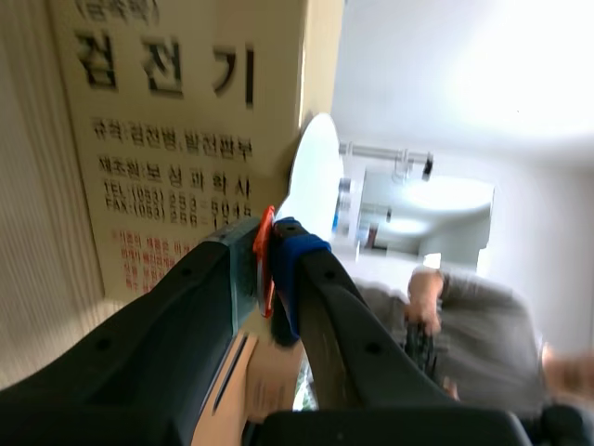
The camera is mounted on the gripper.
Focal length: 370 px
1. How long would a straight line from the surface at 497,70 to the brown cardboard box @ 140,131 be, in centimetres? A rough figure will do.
roughly 184 centimetres
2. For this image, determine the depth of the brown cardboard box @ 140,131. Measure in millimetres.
I'd estimate 149 millimetres.
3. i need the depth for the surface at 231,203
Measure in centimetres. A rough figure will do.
15 centimetres.
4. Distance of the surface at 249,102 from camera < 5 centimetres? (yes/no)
no
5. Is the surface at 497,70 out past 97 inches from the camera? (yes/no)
no
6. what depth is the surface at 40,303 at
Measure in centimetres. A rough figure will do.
Roughly 16 centimetres.
